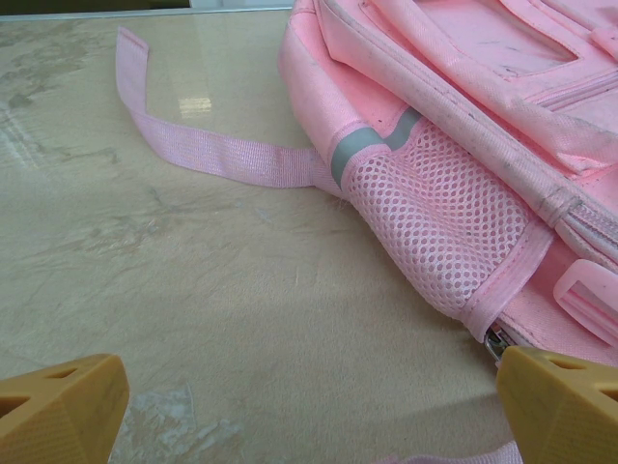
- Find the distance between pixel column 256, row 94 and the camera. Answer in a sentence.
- It's about 27.6 centimetres away.
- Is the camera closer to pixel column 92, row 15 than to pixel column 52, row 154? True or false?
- False
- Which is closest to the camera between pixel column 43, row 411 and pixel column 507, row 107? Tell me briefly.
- Closer: pixel column 43, row 411
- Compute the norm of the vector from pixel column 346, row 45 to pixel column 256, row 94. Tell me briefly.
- Close to 11.3 centimetres.
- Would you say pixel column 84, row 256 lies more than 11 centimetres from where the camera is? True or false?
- True
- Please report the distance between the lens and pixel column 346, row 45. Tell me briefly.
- Approximately 17.7 centimetres.
